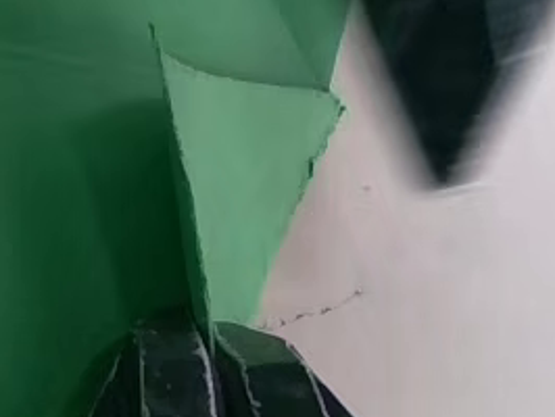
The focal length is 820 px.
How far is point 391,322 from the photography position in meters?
0.17

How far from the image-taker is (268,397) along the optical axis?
7.3 cm

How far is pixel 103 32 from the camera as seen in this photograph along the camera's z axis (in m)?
0.12

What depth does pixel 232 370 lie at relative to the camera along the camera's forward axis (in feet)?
0.25

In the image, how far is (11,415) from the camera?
91mm

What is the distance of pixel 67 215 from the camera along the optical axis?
10.6 centimetres

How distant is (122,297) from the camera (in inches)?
4.25

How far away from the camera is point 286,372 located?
7.8 centimetres
